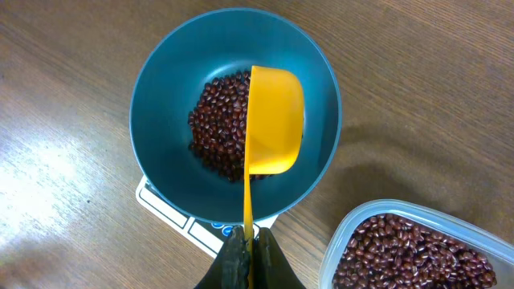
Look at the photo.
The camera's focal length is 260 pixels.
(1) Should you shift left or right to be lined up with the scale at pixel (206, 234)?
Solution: left
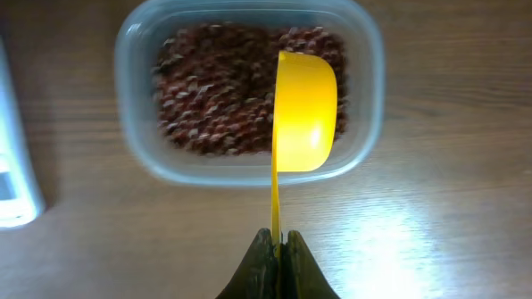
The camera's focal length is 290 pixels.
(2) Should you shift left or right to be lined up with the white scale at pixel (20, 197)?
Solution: left
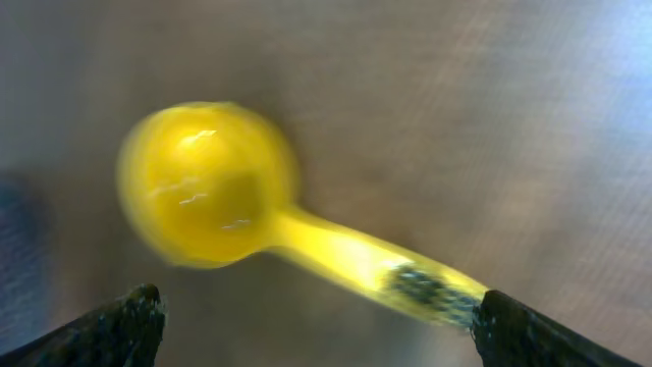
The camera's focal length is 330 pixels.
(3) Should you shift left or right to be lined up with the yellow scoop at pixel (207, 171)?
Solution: left
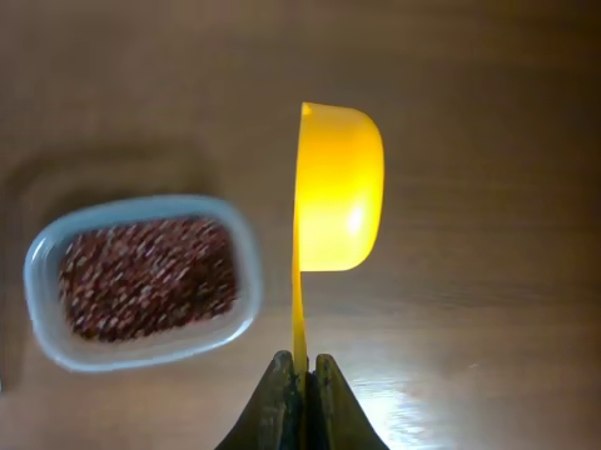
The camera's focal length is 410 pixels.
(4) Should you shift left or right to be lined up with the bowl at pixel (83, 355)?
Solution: left
